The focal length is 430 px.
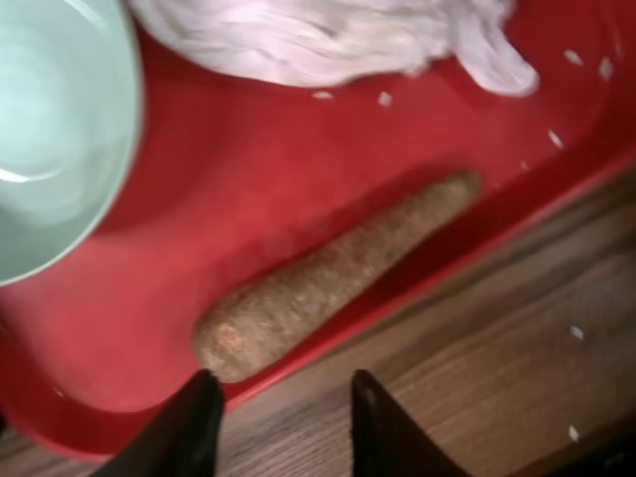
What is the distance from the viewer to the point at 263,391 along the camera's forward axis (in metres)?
0.192

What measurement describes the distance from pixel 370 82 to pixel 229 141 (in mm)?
58

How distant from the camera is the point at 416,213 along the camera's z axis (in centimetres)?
16.0

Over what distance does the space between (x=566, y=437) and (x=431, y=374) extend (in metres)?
0.075

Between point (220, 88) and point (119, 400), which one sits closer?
point (220, 88)

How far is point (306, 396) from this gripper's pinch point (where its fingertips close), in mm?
107

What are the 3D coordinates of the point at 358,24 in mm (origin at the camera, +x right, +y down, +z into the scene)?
(13, -72, 146)

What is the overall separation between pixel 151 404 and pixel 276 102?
0.460 feet

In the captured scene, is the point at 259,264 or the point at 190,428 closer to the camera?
the point at 190,428

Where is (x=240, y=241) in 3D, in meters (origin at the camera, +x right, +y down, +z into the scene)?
(-0.032, 0.001, 0.173)

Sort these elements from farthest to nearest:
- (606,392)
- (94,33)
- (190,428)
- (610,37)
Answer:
(606,392) > (610,37) > (94,33) > (190,428)

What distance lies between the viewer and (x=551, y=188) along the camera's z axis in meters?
0.173

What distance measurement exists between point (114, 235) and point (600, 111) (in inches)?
7.85

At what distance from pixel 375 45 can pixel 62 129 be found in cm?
11.8

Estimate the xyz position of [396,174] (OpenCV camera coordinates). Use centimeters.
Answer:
(3.1, -2.6, 17.4)

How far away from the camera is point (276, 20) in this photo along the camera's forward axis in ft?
0.474

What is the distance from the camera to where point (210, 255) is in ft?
0.568

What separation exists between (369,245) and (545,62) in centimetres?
9.9

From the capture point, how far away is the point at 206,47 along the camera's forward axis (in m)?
0.144

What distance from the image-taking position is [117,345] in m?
0.177

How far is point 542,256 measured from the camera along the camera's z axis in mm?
190

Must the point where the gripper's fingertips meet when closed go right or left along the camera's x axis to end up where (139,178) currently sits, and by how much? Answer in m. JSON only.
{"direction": "left", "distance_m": 0.062}

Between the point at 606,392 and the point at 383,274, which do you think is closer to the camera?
the point at 383,274

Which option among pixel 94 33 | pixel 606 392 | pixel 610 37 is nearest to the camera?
pixel 94 33

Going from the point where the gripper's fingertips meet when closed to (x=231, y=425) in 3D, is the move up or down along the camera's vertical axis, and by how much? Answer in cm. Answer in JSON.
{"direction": "down", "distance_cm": 5.2}

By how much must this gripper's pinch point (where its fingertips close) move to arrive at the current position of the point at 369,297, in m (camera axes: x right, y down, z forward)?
(0.028, -0.011, 0.078)

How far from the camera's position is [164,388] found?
184 millimetres
